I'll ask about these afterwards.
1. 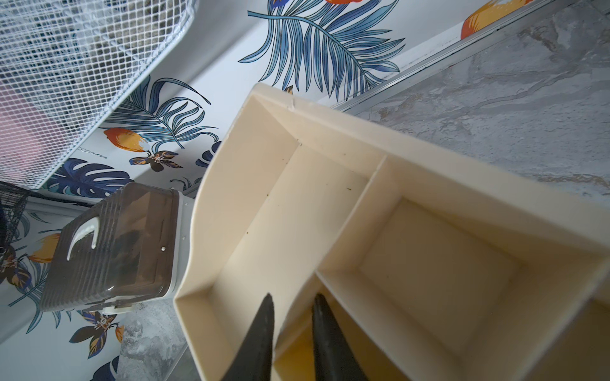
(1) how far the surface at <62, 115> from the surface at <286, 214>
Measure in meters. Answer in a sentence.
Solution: The Euclidean distance from the surface at <62, 115> to the surface at <286, 214> measures 0.266 m.
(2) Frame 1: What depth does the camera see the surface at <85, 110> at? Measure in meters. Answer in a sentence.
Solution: The estimated depth of the surface at <85, 110> from the camera is 0.223 m.
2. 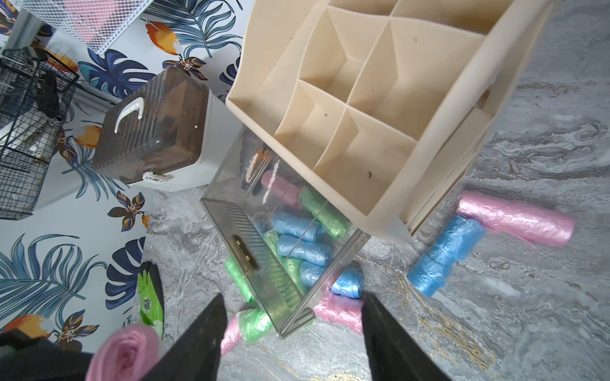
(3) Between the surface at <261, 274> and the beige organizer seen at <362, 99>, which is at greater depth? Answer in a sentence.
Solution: Of the surface at <261, 274> and the beige organizer seen at <362, 99>, the more remote from the camera is the surface at <261, 274>.
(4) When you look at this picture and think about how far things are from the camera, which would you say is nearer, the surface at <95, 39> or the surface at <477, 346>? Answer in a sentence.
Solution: The surface at <95, 39> and the surface at <477, 346> differ in depth, and the closer of them is the surface at <477, 346>.
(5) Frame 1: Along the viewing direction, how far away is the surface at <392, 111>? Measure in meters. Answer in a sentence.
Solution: The surface at <392, 111> sits 0.383 m from the camera.
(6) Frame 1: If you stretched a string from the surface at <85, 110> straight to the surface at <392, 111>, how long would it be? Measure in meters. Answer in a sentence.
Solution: The straight-line distance between the surface at <85, 110> and the surface at <392, 111> is 0.427 m.
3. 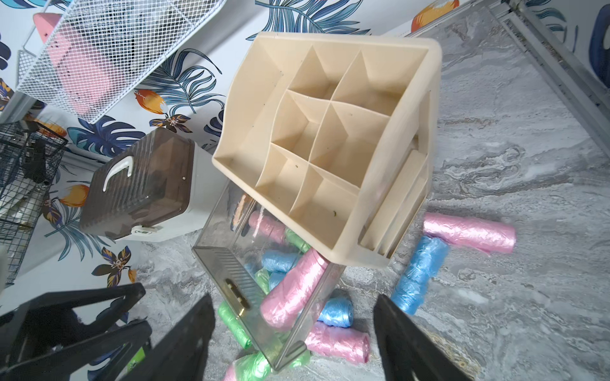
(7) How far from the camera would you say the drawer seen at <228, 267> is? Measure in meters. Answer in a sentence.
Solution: The distance from the camera to the drawer seen at <228, 267> is 0.305 m.
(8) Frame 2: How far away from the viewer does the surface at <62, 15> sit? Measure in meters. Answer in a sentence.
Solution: The photo places the surface at <62, 15> at a depth of 0.339 m.
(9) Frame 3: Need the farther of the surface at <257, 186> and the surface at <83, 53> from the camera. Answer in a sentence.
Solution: For the surface at <257, 186> versus the surface at <83, 53>, the deeper object is the surface at <83, 53>.
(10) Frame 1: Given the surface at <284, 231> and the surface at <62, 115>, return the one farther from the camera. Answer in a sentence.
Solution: Comparing the surface at <284, 231> with the surface at <62, 115>, the object at greater depth is the surface at <62, 115>.
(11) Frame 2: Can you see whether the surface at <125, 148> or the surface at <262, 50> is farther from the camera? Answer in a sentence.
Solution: Looking at the surface at <125, 148> and the surface at <262, 50>, the one further back is the surface at <125, 148>.
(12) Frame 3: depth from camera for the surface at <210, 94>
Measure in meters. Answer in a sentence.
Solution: In camera coordinates, the surface at <210, 94> has a depth of 0.597 m.
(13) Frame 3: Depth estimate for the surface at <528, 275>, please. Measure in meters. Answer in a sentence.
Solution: As far as I can tell, the surface at <528, 275> is 0.287 m from the camera.
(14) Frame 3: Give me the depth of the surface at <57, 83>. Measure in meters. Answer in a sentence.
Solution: The z-distance from the camera to the surface at <57, 83> is 0.365 m.
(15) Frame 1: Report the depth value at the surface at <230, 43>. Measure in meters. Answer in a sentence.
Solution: From the lens, the surface at <230, 43> is about 0.333 m away.
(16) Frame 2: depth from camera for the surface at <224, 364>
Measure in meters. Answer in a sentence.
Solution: From the lens, the surface at <224, 364> is about 0.451 m away.
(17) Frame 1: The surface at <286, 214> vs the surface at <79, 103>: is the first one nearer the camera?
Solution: Yes
